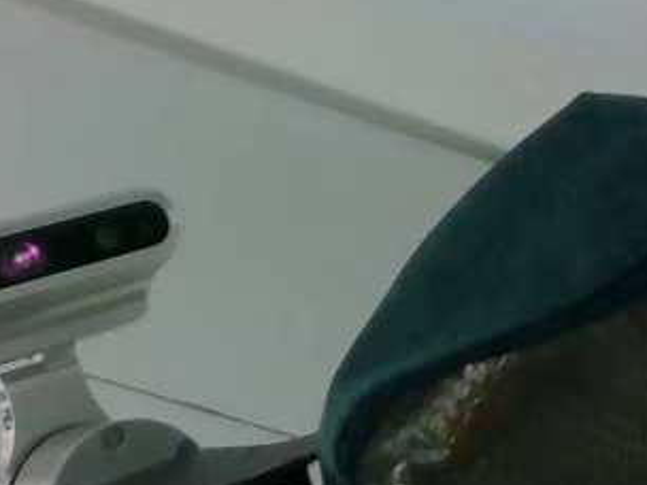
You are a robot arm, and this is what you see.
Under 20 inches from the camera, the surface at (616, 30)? No.
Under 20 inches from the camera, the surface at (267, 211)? No.
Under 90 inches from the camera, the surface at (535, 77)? Yes.
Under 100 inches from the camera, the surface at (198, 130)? Yes.
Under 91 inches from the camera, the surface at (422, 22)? Yes.
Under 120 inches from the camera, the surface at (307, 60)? Yes.
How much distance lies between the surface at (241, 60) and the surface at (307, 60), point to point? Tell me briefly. My estimate is 3.5 inches.
